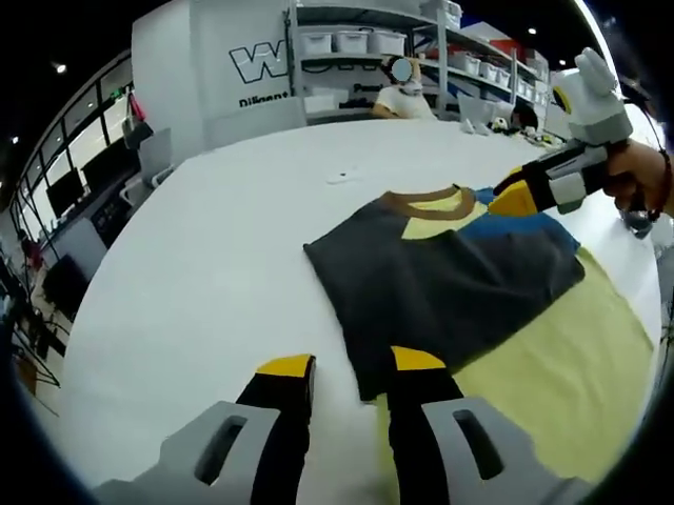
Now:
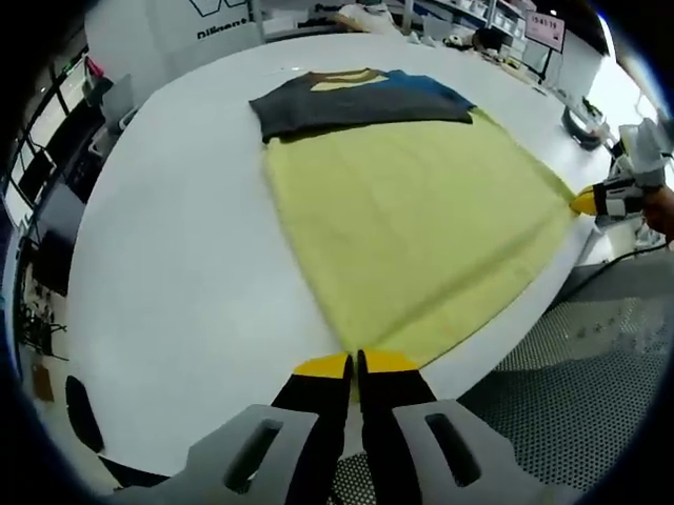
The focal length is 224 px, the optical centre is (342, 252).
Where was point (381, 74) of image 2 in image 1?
[476, 198]
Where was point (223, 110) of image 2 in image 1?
[260, 249]
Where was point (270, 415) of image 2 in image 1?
on the gripper
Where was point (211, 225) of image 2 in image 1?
out of view
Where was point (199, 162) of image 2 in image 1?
[226, 382]
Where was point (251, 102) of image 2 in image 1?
[306, 249]
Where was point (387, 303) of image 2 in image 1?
out of view
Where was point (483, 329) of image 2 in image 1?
out of view
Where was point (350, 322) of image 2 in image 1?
out of view
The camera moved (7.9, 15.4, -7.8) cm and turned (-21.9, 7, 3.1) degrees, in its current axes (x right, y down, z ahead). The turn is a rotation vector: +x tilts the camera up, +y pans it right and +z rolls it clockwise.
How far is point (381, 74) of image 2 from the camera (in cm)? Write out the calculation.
In image 1: (476, 198)
Lens distortion: too large to triangulate
Depth ~ 32.2 cm
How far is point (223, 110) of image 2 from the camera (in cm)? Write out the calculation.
In image 1: (260, 249)
Lens distortion: too large to triangulate
Depth ~ 27.4 cm
